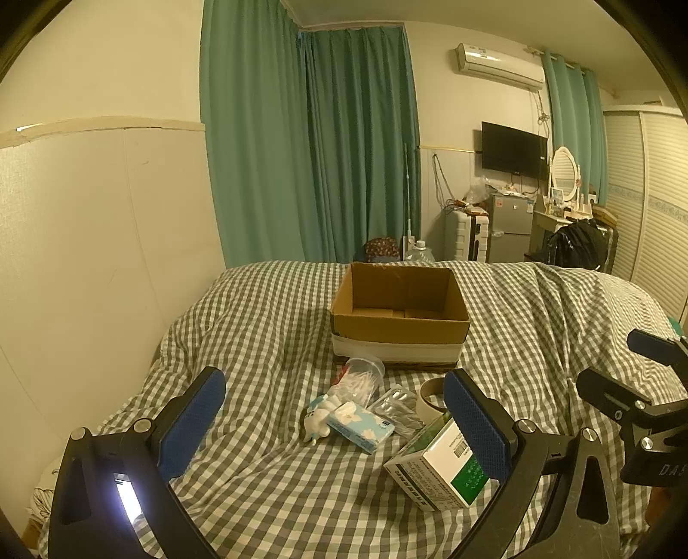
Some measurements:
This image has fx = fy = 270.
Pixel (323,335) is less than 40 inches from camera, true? yes
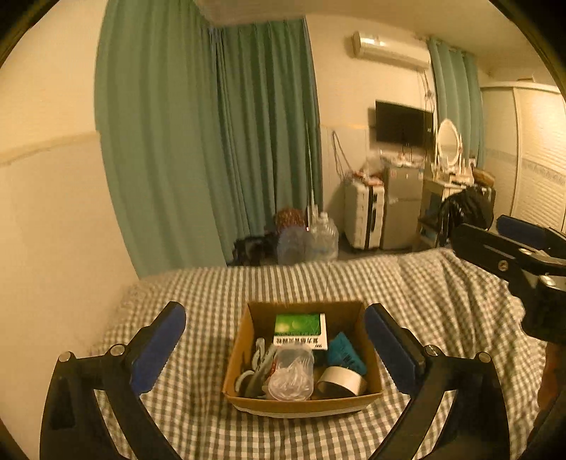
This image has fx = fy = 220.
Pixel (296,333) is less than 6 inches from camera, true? no
